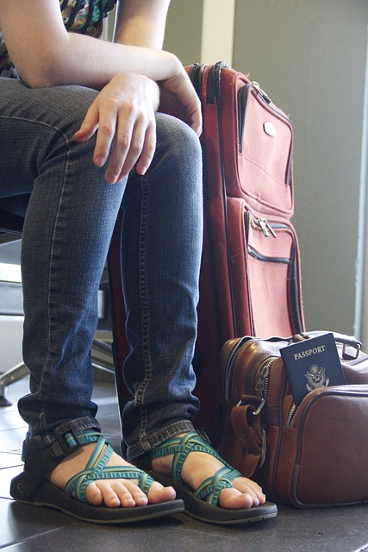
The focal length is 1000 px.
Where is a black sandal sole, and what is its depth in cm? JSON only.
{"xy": [90, 511], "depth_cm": 128.5}
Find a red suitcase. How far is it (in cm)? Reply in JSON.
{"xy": [236, 231], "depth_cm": 172.4}
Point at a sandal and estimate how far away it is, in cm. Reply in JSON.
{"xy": [79, 482], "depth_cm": 130.5}
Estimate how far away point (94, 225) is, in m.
1.320
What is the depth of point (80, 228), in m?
1.313
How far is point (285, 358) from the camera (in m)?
1.482
